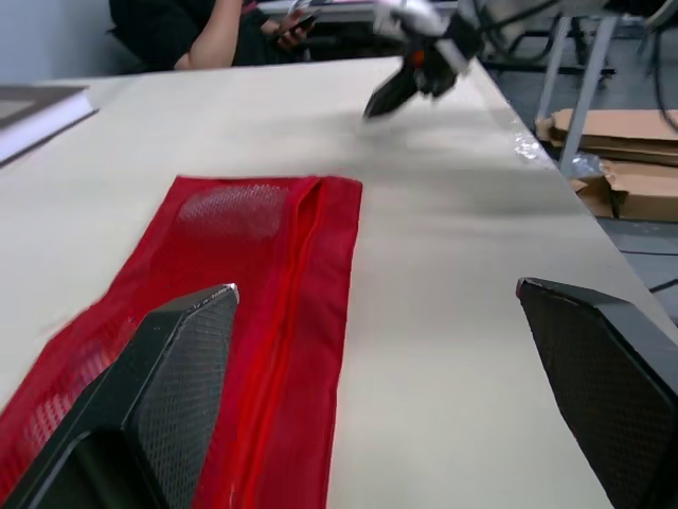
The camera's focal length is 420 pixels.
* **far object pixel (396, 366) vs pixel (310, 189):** pixel (310, 189)
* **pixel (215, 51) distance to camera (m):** 0.871
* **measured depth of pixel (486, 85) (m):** 0.505
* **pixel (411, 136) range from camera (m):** 0.424
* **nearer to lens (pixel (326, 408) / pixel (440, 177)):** pixel (326, 408)
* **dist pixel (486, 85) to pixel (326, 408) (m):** 0.450
